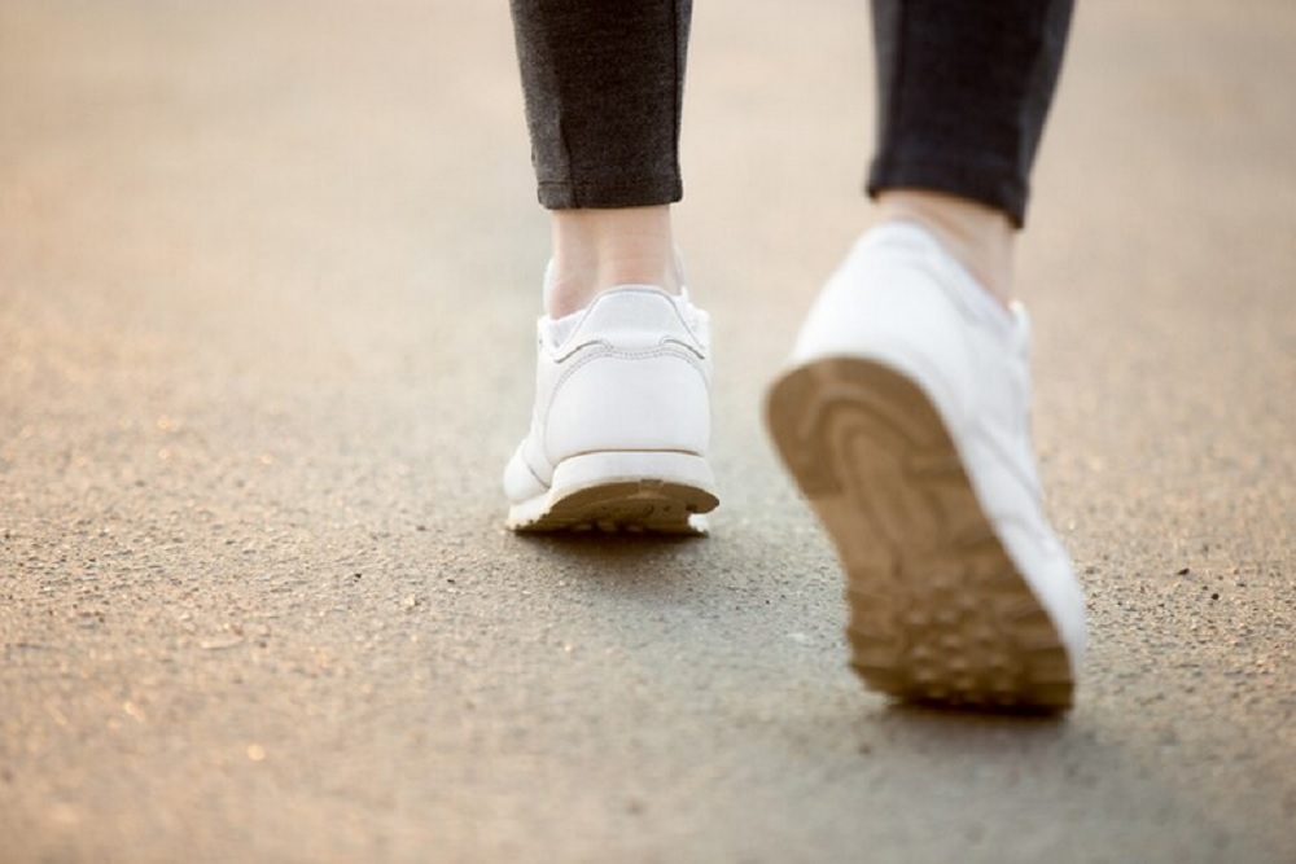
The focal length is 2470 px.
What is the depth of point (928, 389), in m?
1.107
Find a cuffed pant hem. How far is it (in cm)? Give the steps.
Location: (954, 183)
Edges: (870, 169), (1029, 193)
Apparent span = √((1029 - 870)² + (193 - 169)²) = 161 px
Real span ≈ 7.5 cm
Distance = focal length × real span / apparent span = 2470 × 7.5 / 161 = 115.1 cm
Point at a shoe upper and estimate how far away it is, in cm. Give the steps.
Location: (959, 382)
Edges: (866, 235), (1084, 639)
Apparent span = √((1084 - 866)² + (639 - 235)²) = 459 px
Real span ≈ 21.3 cm
Distance = focal length × real span / apparent span = 2470 × 21.3 / 459 = 114.6 cm
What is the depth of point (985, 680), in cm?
118.6
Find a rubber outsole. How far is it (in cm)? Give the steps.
Location: (914, 544)
Edges: (808, 365), (1010, 710)
Apparent span = √((1010 - 808)² + (710 - 365)²) = 400 px
Real span ≈ 18.5 cm
Distance = focal length × real span / apparent span = 2470 × 18.5 / 400 = 114.2 cm
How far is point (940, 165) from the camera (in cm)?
114.6
